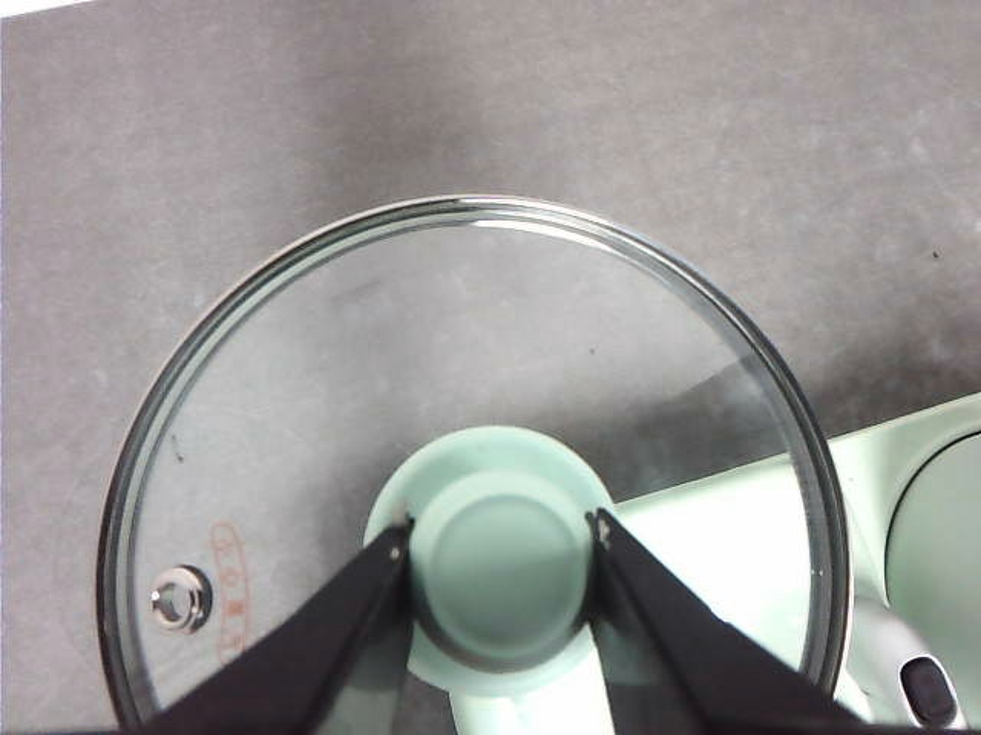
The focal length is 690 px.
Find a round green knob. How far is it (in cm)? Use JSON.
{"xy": [500, 558], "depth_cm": 10.5}
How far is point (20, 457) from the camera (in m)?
0.364
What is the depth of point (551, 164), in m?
0.425
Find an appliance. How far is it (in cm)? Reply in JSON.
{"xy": [722, 529], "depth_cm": 29.9}
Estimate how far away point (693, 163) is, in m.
0.432
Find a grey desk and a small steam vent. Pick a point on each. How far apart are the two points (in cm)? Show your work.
Grey desk: at (460, 109), depth ≈ 42.8 cm
Small steam vent: at (180, 596), depth ≈ 14.8 cm
Offset in the image plane ≈ 21.2 cm
Depth offset = 42.8 - 14.8 = 28.0 cm
Total distance = √(offset in the image plane² + depth offset²) = √(21.2² + 28.0²) = 35.1 cm
